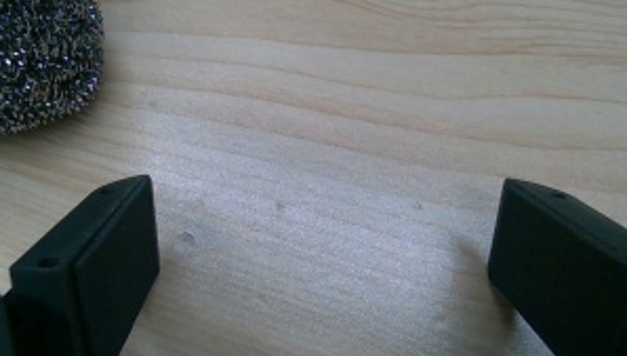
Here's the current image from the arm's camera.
Depth reading at the spot at (295, 295)?
Approx. 0.104 metres.
How far is the spot at (49, 38) from where the picture was taken?
Approx. 0.099 metres.
Quick check: how far is the spot at (5, 253) from the spot at (541, 175)?
Approx. 0.136 metres.
Compare the depth of the spot at (285, 55) and the spot at (190, 215). Which is farther?
The spot at (285, 55).
